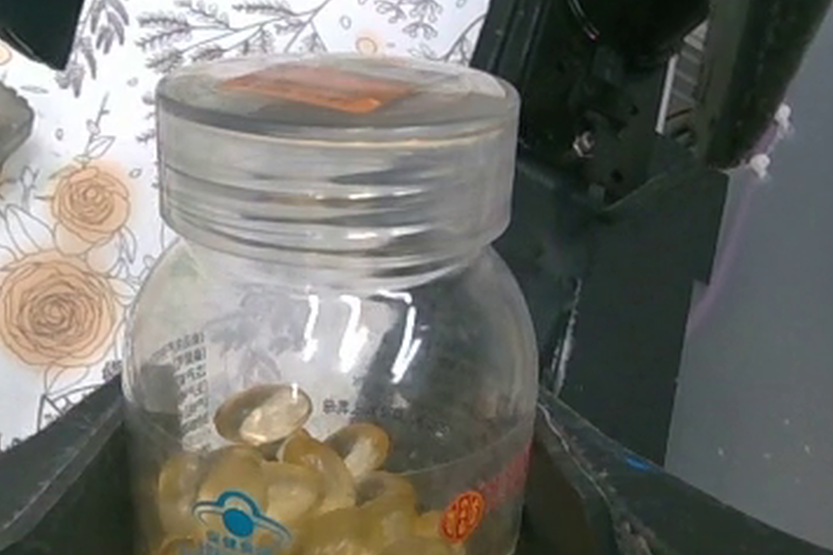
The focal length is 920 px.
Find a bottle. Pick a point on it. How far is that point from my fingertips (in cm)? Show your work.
Where the fingertips would meet: at (328, 386), depth ≈ 14.9 cm
Bottle: at (321, 293), depth ≈ 9.2 cm
Forward = object depth - fingertip depth = 9.2 - 14.9 = -5.7 cm
Right of the fingertips ≈ 0.0 cm
Down from the fingertips ≈ -1.6 cm
Straight-line distance = sqrt(forward^2 + right^2 + down^2) = sqrt((-5.7)^2 + 0.0^2 + (-1.6)^2) = 5.9 cm
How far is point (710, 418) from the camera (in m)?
0.389
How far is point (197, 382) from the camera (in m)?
0.097
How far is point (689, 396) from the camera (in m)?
0.389
